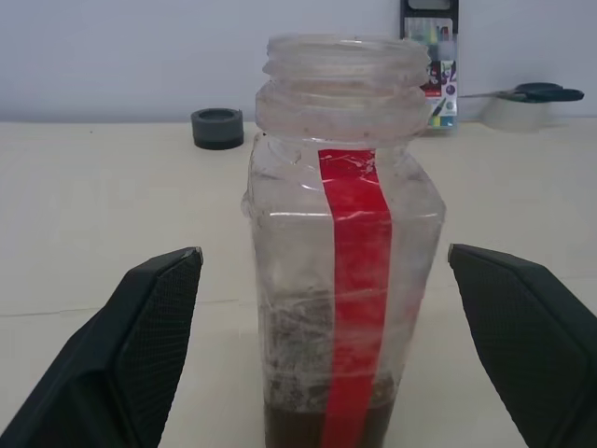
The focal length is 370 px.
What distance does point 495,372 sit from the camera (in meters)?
0.08

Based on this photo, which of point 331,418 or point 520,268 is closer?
point 520,268

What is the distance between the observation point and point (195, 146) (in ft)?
1.49

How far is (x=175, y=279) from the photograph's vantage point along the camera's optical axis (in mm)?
82

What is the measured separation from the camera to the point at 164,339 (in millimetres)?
74

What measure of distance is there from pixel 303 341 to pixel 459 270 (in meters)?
0.04

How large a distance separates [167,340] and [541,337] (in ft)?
0.23

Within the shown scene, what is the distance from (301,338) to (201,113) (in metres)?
0.43

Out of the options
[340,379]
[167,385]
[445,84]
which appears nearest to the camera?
[167,385]

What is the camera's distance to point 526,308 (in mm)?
70

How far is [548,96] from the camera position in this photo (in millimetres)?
523

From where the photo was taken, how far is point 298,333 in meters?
0.10

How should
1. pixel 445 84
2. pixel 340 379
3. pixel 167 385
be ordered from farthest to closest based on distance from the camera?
pixel 445 84
pixel 340 379
pixel 167 385

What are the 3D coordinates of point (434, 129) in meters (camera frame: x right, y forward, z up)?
(0.203, 0.546, 0.144)

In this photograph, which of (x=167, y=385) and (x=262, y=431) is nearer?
(x=167, y=385)

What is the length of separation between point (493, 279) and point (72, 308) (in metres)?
0.23

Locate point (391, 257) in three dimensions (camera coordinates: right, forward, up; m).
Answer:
(0.023, 0.091, -0.008)

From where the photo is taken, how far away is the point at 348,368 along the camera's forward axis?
0.10 meters

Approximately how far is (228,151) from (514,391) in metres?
0.41

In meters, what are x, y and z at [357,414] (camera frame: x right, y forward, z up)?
(0.018, 0.112, -0.058)

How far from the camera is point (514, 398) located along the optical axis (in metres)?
0.07

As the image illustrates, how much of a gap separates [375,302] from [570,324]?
4.2 cm
